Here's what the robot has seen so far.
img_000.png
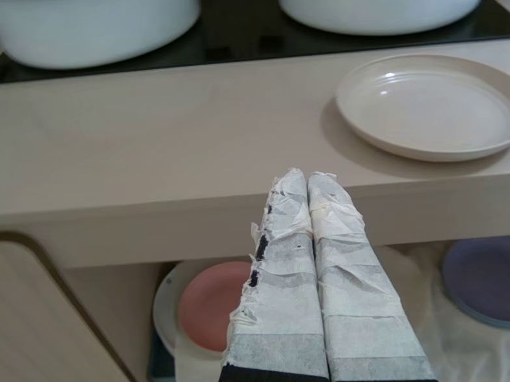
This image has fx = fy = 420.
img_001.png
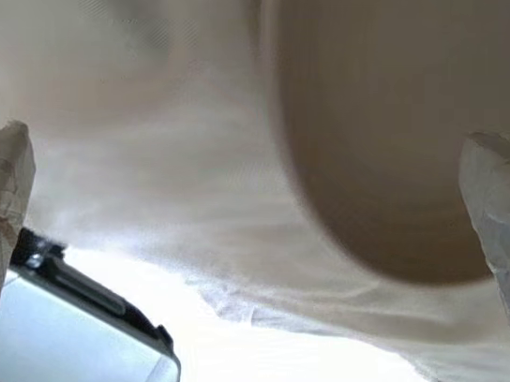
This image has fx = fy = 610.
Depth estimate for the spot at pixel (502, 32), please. about 8.5 inches
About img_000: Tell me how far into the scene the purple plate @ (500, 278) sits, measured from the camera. about 30.0 inches
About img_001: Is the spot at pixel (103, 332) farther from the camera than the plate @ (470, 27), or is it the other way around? the spot at pixel (103, 332)
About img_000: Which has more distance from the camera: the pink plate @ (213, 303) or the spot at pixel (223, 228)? the pink plate @ (213, 303)
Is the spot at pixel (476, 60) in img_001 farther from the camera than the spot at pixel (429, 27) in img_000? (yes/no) no
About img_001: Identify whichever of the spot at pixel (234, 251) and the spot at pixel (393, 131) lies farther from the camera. the spot at pixel (234, 251)
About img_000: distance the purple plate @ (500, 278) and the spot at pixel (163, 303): about 25.2 inches
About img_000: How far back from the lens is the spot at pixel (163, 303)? about 31.9 inches
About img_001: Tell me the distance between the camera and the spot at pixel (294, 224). about 9.9 inches
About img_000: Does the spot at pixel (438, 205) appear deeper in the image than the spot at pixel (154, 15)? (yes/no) no
